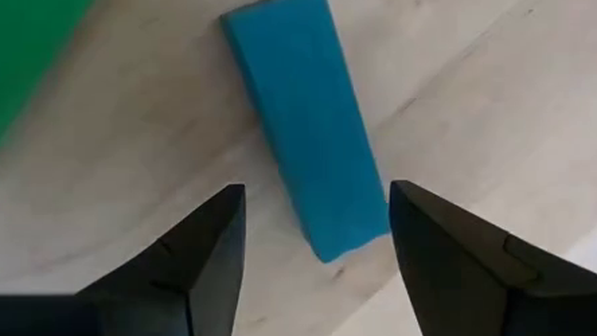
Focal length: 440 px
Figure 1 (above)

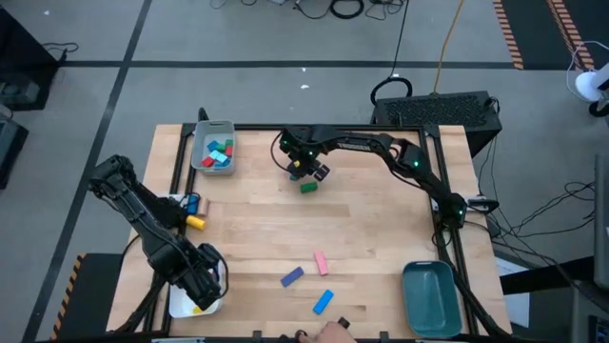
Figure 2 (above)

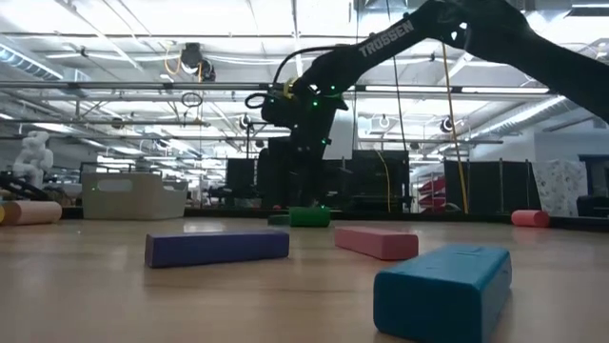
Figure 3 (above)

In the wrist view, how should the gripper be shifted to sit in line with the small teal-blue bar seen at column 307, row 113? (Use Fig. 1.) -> Left by 0.2cm, up by 1.9cm.
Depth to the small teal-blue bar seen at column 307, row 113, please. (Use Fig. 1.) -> 11.2cm.
